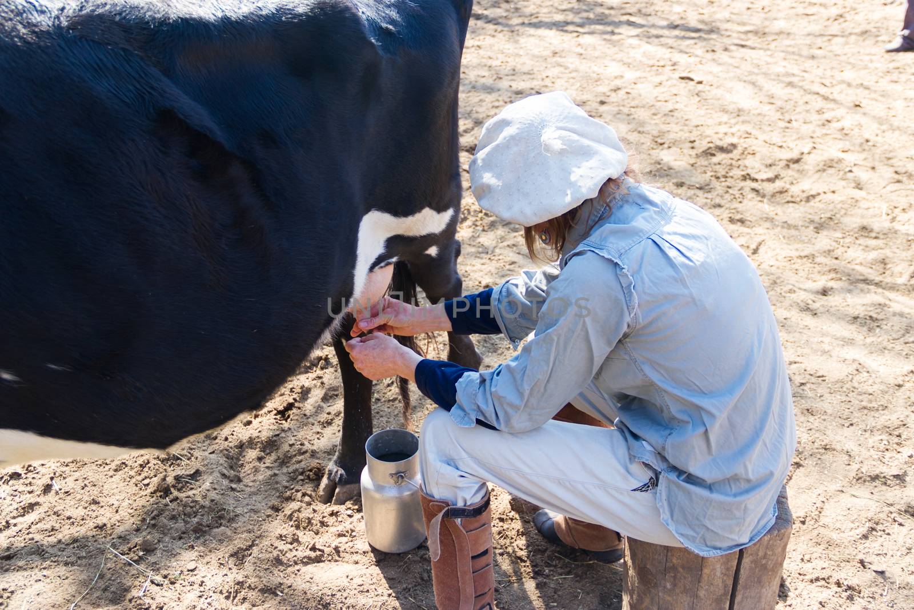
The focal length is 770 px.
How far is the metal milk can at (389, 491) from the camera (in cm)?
217.0
